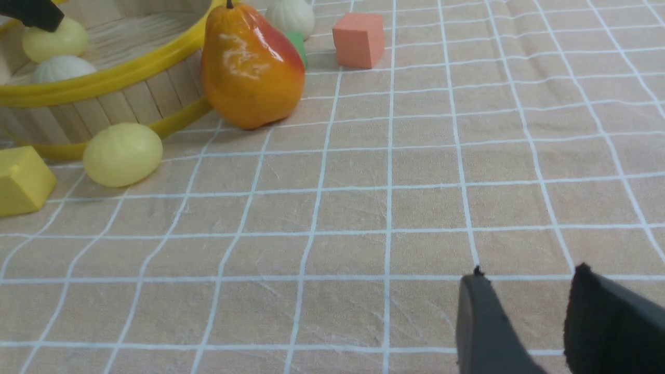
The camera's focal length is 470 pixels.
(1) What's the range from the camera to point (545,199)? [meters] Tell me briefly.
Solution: The distance from the camera to point (545,199) is 0.29 meters.
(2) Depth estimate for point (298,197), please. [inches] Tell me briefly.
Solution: Point (298,197) has a depth from the camera of 13 inches.
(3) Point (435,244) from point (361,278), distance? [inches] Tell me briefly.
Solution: The estimated distance from point (361,278) to point (435,244) is 2 inches.
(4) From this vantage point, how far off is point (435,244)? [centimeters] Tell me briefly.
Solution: From the lens, point (435,244) is about 27 centimeters away.
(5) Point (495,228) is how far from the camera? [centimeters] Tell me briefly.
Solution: The camera sees point (495,228) at a depth of 28 centimeters.
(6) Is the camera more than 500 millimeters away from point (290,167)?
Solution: nope
